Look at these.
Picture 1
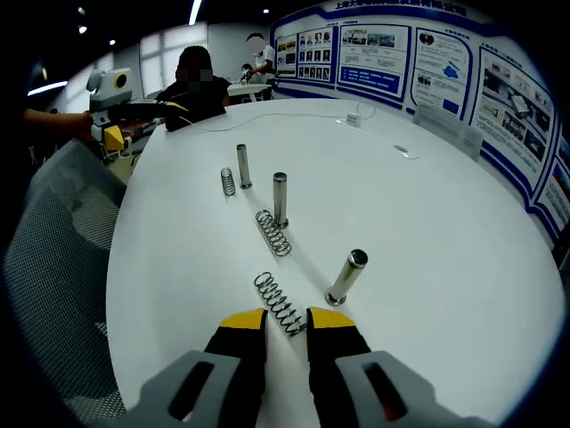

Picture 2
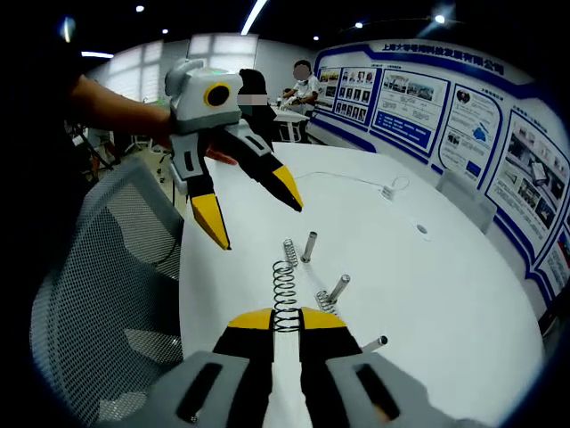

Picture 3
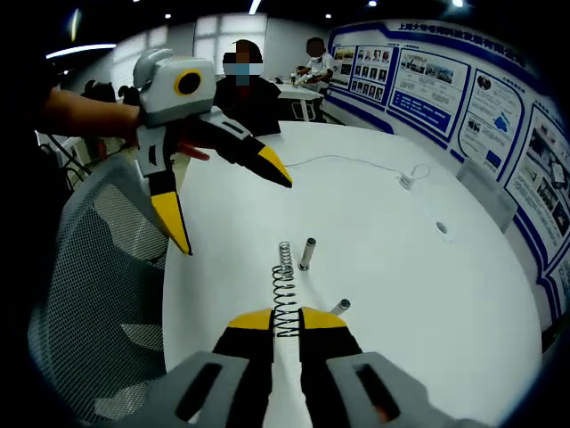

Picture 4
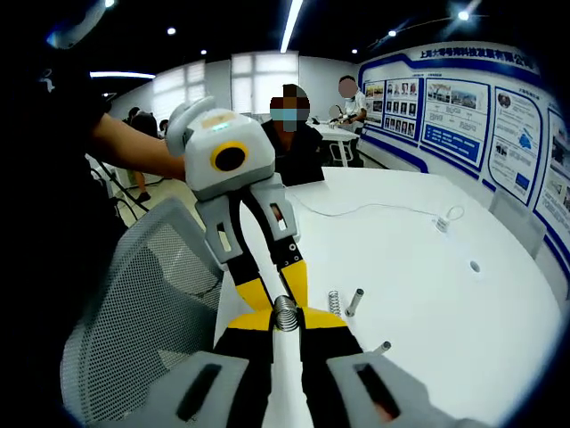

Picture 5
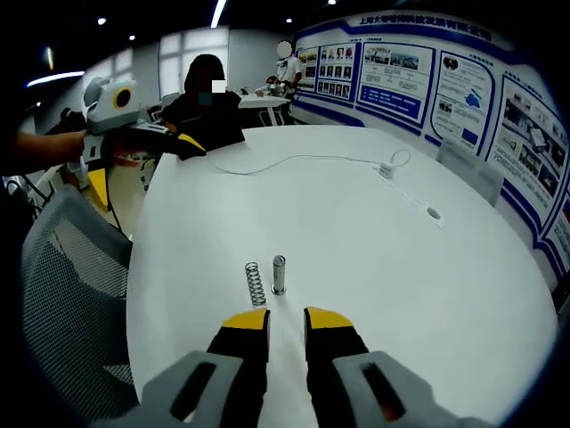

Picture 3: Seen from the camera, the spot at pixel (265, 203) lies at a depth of 0.35 m.
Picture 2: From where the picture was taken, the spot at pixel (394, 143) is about 2.17 m away.
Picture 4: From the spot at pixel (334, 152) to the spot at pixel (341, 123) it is 0.48 m.
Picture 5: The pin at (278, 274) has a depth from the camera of 0.18 m.
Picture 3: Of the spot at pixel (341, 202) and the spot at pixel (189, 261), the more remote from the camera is the spot at pixel (341, 202).
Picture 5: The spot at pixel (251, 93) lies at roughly 2.73 m from the camera.
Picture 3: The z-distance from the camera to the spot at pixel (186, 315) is 0.19 m.
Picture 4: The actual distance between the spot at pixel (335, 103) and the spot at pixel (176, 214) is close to 4.79 m.
